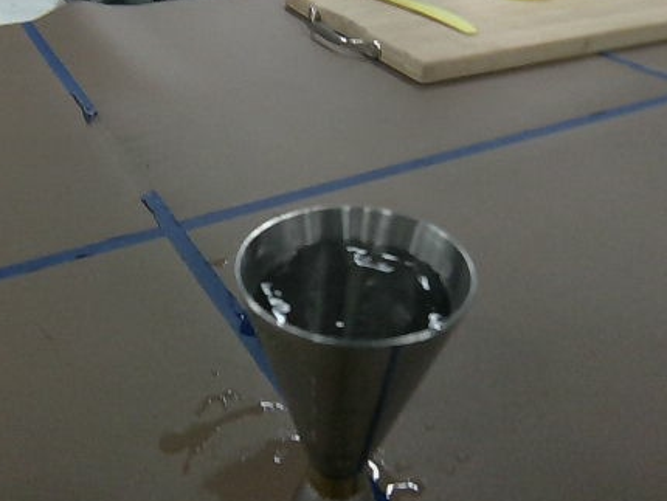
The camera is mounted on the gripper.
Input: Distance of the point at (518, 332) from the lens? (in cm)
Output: 31.0 cm
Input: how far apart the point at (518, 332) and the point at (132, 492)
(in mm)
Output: 168 mm
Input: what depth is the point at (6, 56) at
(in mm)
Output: 564 mm
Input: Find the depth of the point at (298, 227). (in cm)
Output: 15.9 cm
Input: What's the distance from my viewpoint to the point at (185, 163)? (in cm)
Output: 42.4 cm
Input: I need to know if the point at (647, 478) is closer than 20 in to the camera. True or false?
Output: true
